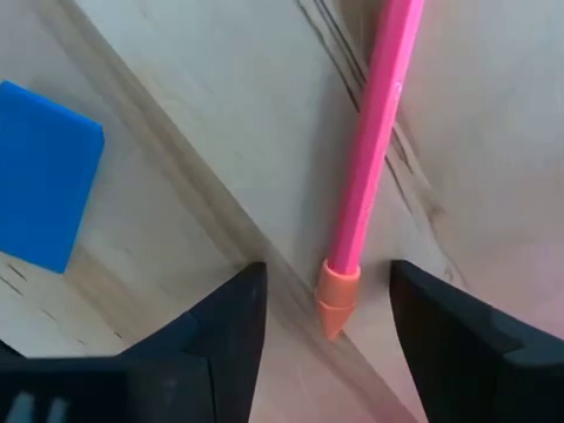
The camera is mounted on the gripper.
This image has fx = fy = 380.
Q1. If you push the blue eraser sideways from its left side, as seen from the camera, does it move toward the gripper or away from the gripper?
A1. toward the gripper

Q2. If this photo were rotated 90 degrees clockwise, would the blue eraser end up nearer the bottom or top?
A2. top

